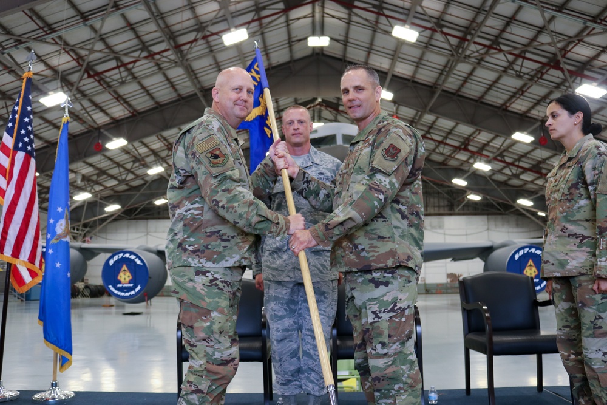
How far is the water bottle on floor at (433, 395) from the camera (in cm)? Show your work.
Edge pixels: (432, 385), (432, 404)
Physical span ≈ 13.5 cm
Apparent span = 404 - 385 = 19 px
Focal length ≈ 490 px
Distance from the camera = focal length · physical span / apparent span = 490 · 13.5 / 19 = 348.2 cm
